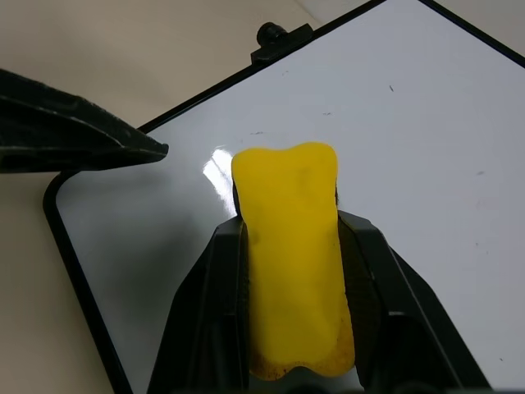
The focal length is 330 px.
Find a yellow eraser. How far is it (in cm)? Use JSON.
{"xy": [299, 315], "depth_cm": 8.2}
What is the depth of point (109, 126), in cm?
8.2
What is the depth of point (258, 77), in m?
0.14
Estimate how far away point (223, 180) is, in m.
0.12
